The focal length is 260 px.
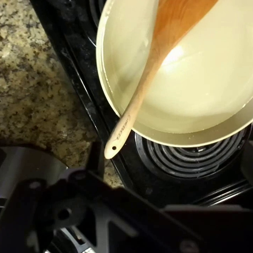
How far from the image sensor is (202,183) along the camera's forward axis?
1.698 ft

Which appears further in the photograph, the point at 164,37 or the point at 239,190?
the point at 239,190

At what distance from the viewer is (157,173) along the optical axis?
48.7 centimetres

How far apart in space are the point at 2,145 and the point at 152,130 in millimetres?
282

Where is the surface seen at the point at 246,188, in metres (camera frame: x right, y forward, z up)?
(0.244, 0.522, -0.127)

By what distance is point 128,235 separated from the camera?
0.267 feet

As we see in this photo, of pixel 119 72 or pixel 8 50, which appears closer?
pixel 119 72

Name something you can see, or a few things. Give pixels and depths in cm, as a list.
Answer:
- spoon (146,75): 34.4 cm

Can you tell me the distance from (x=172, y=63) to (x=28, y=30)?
0.234 meters

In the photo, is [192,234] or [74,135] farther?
[74,135]

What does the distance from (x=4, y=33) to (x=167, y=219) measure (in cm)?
42.5

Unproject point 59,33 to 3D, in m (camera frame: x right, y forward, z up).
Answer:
(-0.095, 0.366, 0.132)

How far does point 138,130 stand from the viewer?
37.9 cm

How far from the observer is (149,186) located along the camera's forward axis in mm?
502

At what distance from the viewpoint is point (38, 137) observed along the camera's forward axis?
0.484m

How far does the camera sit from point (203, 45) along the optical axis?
1.307ft

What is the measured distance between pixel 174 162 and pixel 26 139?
0.278m

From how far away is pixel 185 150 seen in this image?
46.7 centimetres
